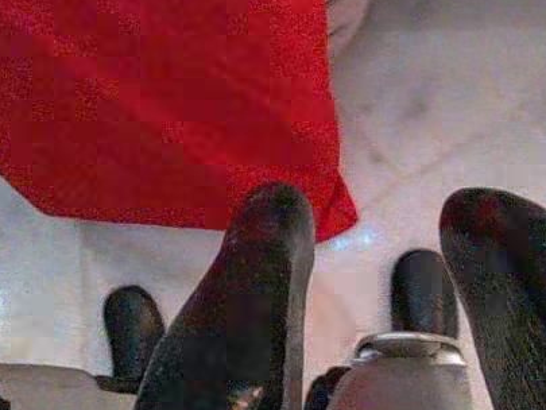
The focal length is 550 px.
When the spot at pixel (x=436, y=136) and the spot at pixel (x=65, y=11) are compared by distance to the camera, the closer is the spot at pixel (x=65, y=11).
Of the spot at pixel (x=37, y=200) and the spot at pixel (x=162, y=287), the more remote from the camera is the spot at pixel (x=162, y=287).
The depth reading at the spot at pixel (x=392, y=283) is 24.1 inches.
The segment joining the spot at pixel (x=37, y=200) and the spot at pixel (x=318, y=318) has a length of 13.2 inches.
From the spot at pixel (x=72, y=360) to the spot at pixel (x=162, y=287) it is 6.0 inches.
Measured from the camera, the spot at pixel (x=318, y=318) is 25.2 inches away.
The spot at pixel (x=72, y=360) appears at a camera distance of 27.9 inches.
